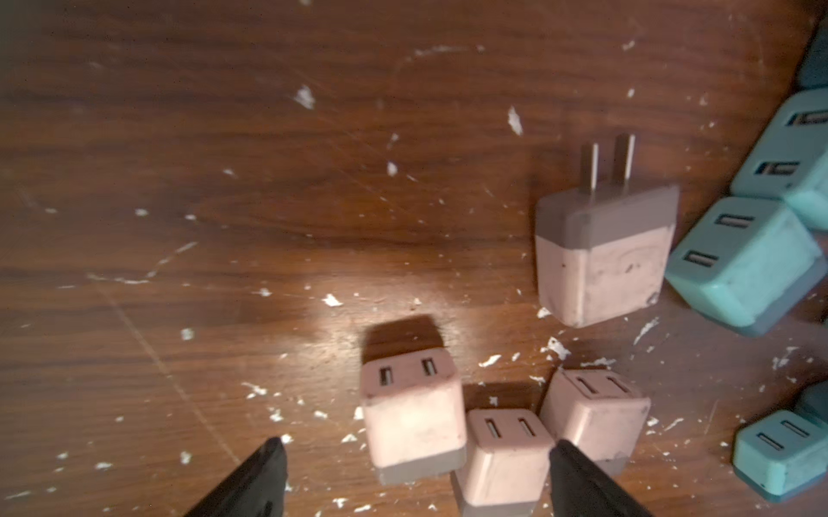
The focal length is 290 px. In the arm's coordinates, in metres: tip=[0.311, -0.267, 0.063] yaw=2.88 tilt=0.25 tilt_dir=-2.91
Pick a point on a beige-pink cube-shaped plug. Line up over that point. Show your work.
Beige-pink cube-shaped plug: at (409, 386)
Spot straight below the gripper: (403, 388)
Gap right in the picture ≈ 0.003 m
Gap up in the picture ≈ 0.000 m
Picture right, in the arm's axes = (cos(yaw), sin(yaw)) = (cos(2.88), sin(2.88)) = (-0.966, 0.259)
Picture up, in the arm's axes = (-sin(yaw), cos(yaw)) = (-0.259, -0.966)
Move = gap right · picture right + gap up · picture up = 0.003 · (-0.966, 0.259) + 0.000 · (-0.259, -0.966) = (-0.003, 0.001) m
Target = tip + move = (0.311, -0.267) + (-0.003, 0.001) = (0.308, -0.266) m
Length of the move = √((-0.003)² + 0.001²) = 0.003 m
Lined up already (within 0.02 m)? 0.003 < 0.02, so yes
